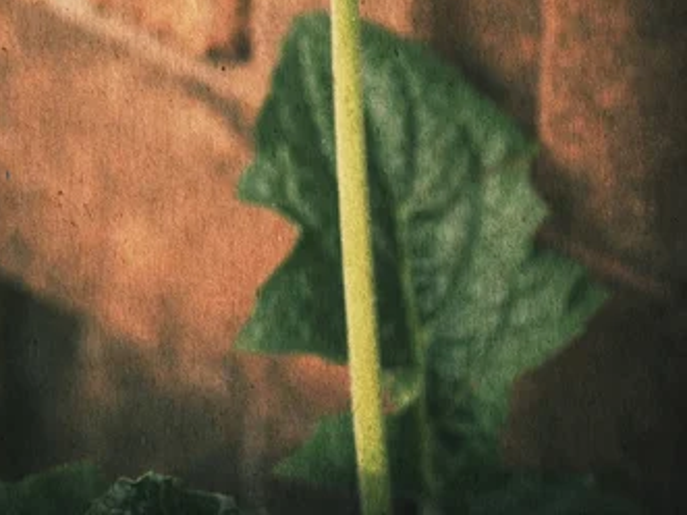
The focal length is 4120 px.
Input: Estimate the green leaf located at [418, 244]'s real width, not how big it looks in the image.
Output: ~2.9 in.
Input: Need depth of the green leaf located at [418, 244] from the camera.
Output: ~39.6 in.
